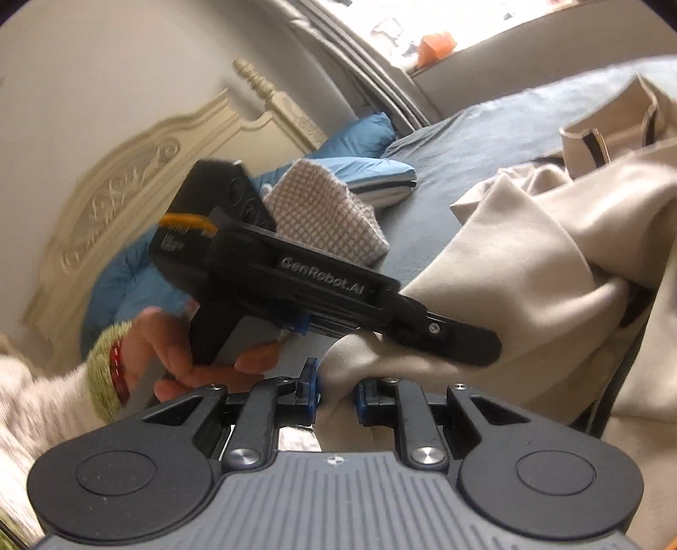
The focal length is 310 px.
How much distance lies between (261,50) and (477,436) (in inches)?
71.43

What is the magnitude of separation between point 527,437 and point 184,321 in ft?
0.577

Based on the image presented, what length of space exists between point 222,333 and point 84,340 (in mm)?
1006

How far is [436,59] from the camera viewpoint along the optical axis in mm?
1204

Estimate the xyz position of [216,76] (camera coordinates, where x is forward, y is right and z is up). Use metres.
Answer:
(1.175, -0.586, 1.038)

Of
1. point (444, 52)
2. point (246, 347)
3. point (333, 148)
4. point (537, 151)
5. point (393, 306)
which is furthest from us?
point (444, 52)

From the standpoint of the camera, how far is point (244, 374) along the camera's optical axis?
16.9cm

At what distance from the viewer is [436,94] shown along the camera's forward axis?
134.2cm

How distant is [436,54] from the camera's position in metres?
1.170

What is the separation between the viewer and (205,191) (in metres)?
0.157

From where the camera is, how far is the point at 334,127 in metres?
1.447

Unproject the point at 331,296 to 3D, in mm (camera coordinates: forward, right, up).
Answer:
(126, -2, -2)

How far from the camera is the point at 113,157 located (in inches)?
36.18

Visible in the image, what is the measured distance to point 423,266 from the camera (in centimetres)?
40.4

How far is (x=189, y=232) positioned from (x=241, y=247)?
0.043 meters

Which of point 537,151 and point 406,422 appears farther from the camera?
point 537,151

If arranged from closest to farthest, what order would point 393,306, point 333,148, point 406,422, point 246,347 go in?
point 406,422, point 393,306, point 246,347, point 333,148

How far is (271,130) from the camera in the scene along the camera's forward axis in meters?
1.283

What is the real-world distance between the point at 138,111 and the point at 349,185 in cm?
115.0

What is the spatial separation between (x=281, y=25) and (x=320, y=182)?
1.501 meters

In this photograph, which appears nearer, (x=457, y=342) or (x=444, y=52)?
(x=457, y=342)

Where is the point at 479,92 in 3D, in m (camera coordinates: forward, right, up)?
(1.177, 0.678, 0.956)

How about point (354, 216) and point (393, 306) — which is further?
point (354, 216)
